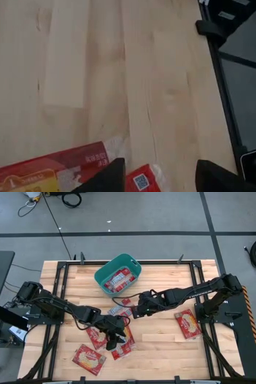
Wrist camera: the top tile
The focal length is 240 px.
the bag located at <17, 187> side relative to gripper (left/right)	left
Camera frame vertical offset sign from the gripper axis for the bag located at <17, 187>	down
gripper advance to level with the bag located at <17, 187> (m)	0.05
